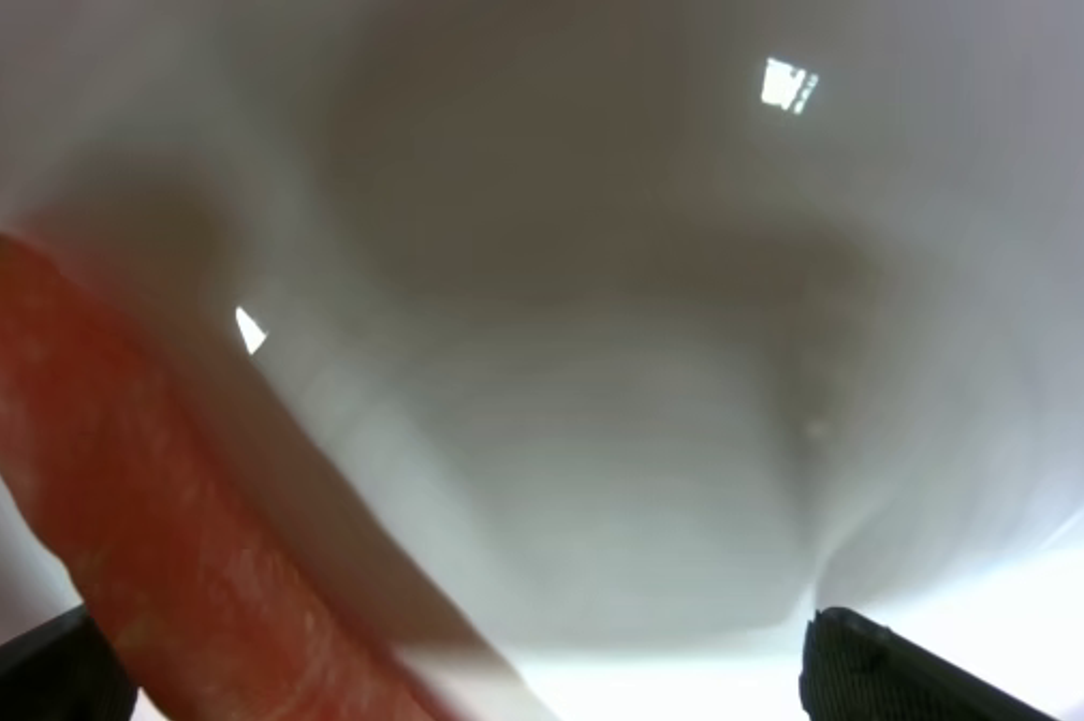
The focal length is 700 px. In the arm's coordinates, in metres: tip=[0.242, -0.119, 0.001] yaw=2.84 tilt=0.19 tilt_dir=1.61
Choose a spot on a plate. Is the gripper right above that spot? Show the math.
Plate: pixel (647, 322)
Spot straight below the gripper: (465, 590)
Offset right in the image: about 0.021 m
Offset up in the image: about 0.044 m
Image right, in the arm's axes = (cos(yaw), sin(yaw)) = (cos(2.84), sin(2.84)) = (-0.955, 0.297)
Image up, in the arm's axes = (-sin(yaw), cos(yaw)) = (-0.297, -0.955)
Move = offset right * image right + offset up * image up = 0.021 * (-0.955, 0.297) + 0.044 * (-0.297, -0.955) = (-0.033, -0.036) m
Goal = tip + move = (0.242, -0.119) + (-0.033, -0.036) = (0.209, -0.155) m
Length of the move = sqrt((-0.033)^2 + (-0.036)^2) = 0.049 m
Lined up (within 0.02 m)? 0.049 >= 0.02, so no
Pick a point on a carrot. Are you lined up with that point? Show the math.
Carrot: pixel (172, 561)
Spot straight below the gripper: (465, 590)
Offset right in the image: about -0.033 m
Offset up in the image: about 0.022 m
Image right, in the arm's axes = (cos(yaw), sin(yaw)) = (cos(2.84), sin(2.84)) = (-0.955, 0.297)
Image up, in the arm's axes = (-sin(yaw), cos(yaw)) = (-0.297, -0.955)
Move = offset right * image right + offset up * image up = -0.033 * (-0.955, 0.297) + 0.022 * (-0.297, -0.955) = (0.025, -0.031) m
Goal = tip + move = (0.242, -0.119) + (0.025, -0.031) = (0.267, -0.150) m
Length of the move = sqrt(0.025^2 + (-0.031)^2) = 0.040 m
Lined up (within 0.02 m)? 0.040 >= 0.02, so no
